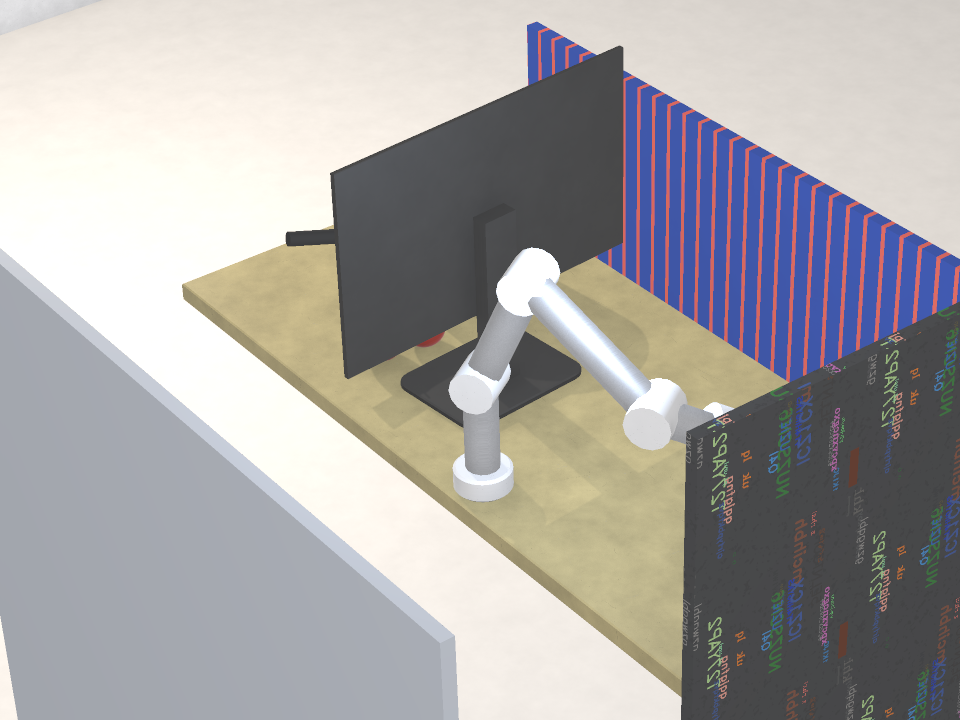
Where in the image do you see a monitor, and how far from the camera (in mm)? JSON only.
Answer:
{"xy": [472, 222], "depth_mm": 3528}

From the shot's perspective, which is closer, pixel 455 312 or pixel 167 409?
pixel 167 409

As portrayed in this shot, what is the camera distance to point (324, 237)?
378.2 centimetres

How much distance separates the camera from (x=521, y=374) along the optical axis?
3.686m

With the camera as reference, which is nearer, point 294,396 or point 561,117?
point 561,117

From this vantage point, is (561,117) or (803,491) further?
(561,117)

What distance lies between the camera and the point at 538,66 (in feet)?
13.651

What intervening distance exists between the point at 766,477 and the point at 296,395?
217.4 cm

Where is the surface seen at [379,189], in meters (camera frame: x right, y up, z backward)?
(-0.130, 0.221, -3.382)

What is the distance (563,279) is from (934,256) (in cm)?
62.1

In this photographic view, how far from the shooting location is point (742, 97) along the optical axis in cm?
604.4

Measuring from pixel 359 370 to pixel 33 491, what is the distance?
53.6cm

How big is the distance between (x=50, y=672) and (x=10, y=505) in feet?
0.948

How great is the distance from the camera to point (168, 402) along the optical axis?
3190mm

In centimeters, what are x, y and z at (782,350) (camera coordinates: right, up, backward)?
(45.2, 1.4, -389.5)

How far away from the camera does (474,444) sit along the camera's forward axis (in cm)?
342.1

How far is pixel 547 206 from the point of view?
142.47 inches

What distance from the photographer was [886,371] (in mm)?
3069
